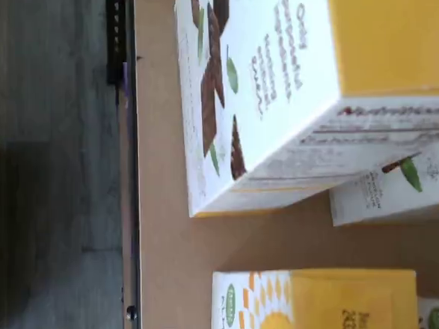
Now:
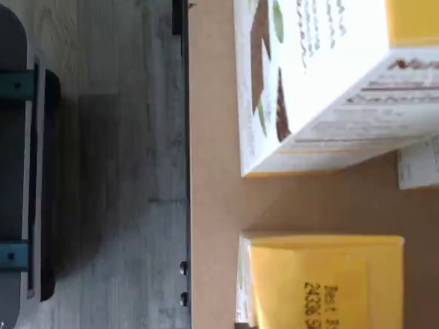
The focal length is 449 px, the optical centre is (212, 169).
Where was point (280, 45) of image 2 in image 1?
[234, 95]
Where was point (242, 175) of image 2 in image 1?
[191, 215]
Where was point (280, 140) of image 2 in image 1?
[235, 179]
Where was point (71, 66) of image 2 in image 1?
[0, 113]
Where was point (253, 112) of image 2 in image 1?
[205, 155]
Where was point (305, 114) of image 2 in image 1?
[260, 154]
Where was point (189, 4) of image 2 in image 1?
[137, 57]
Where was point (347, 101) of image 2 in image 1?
[300, 142]
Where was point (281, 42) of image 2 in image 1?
[235, 92]
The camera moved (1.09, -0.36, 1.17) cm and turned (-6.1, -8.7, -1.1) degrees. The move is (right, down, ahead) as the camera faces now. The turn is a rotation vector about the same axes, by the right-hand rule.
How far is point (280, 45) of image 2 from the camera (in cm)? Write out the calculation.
Match in image 1: (234, 95)
Lens distortion: small
Without the rotation = (234, 95) rotated by (6.1, 8.7, 1.1) degrees = (307, 44)
Shift in x = 307 − 280 = 27 px
Pixels from centre = 307 − 212 = 95 px
Depth = (focal length × move right − pixels from centre × move ahead) ÷ shift = (449 × 1.09 − 95 × 1.17) ÷ 27 = (489.41 − 111.15) ÷ 27 = 378.26 ÷ 27 = 14.0 cm
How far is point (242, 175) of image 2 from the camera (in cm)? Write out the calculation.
Match in image 1: (191, 215)
Lens distortion: small
Without the rotation = (191, 215) rotated by (6.1, 8.7, 1.1) degrees = (259, 167)
Shift in x = 259 − 242 = 17 px
Pixels from centre = 259 − 212 = 47 px
Depth = (focal length × move right − pixels from centre × move ahead) ÷ shift = (449 × 1.09 − 47 × 1.17) ÷ 17 = (489.41 − 54.99) ÷ 17 = 434.42 ÷ 17 = 25.6 cm
